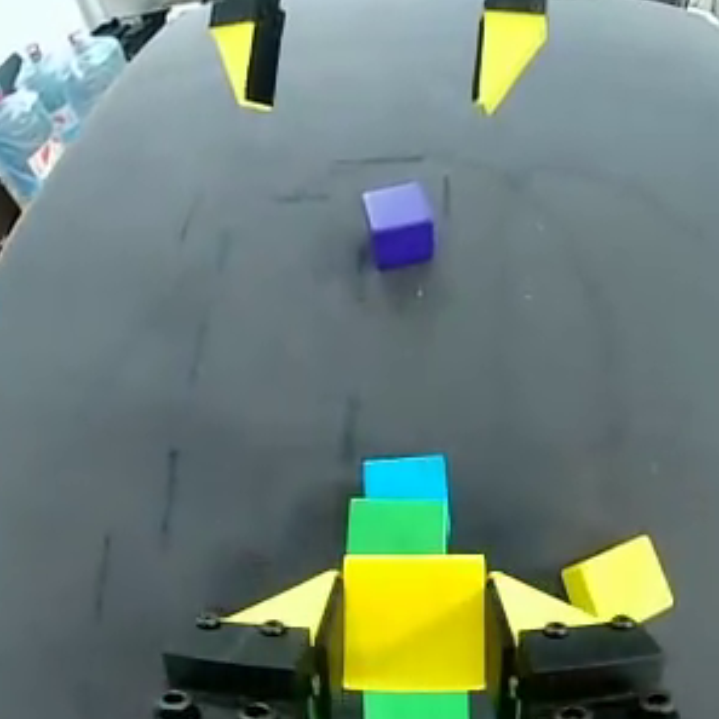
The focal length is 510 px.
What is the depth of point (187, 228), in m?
0.289
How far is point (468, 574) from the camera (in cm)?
10.9
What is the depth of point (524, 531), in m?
0.206
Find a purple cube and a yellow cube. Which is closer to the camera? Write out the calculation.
Purple cube: pixel (398, 211), depth ≈ 24.3 cm
Yellow cube: pixel (415, 616), depth ≈ 10.3 cm
Comparison: 10.3 < 24.3
Answer: yellow cube
